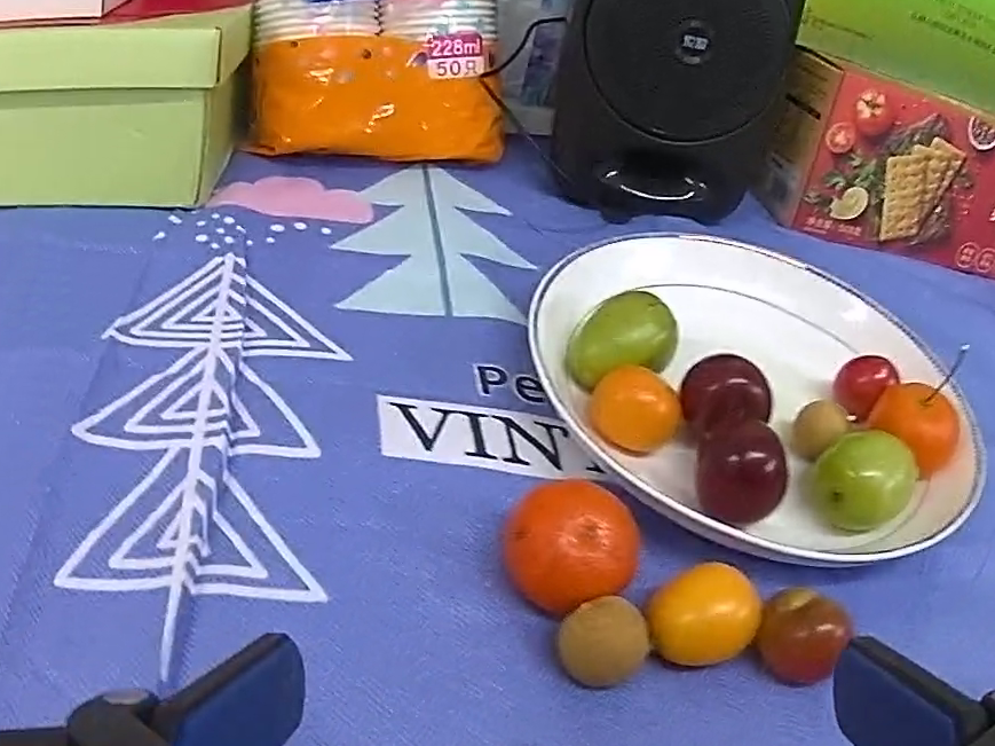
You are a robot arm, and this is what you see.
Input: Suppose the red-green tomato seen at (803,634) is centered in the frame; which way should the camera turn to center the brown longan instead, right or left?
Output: Left
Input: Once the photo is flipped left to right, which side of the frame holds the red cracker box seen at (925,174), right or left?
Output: Left
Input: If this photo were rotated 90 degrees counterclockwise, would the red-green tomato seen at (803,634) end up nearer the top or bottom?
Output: Top
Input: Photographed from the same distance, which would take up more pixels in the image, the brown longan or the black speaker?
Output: The black speaker
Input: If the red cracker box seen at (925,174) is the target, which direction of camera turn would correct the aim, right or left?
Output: Right
